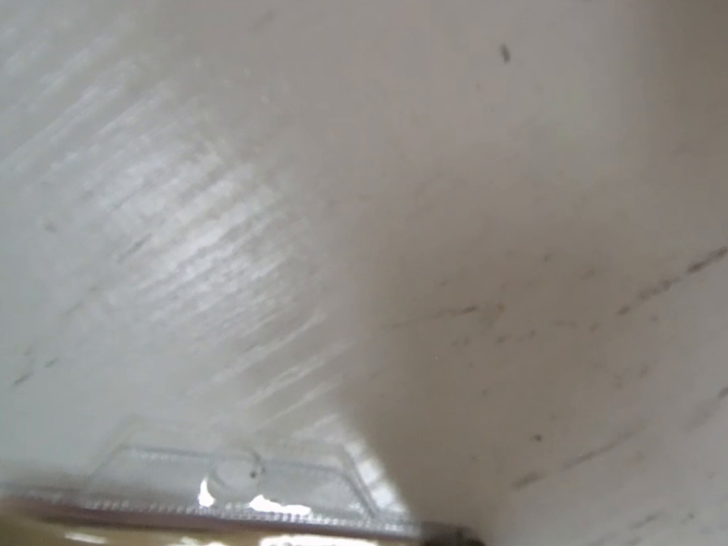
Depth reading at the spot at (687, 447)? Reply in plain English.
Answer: From the lens, the spot at (687, 447) is about 8.5 centimetres away.
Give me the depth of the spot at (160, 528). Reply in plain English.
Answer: From where the picture was taken, the spot at (160, 528) is about 9.9 centimetres away.
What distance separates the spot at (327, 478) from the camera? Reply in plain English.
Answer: The z-distance from the camera to the spot at (327, 478) is 9.3 centimetres.
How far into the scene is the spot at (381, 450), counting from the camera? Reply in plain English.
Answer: Measured from the camera, the spot at (381, 450) is 9.0 centimetres away.
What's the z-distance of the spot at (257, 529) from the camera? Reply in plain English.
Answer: From the viewpoint of this photo, the spot at (257, 529) is 9.6 centimetres away.
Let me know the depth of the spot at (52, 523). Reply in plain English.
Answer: The estimated depth of the spot at (52, 523) from the camera is 10.0 centimetres.
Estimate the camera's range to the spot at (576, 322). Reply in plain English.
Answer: The estimated depth of the spot at (576, 322) from the camera is 7.9 centimetres.
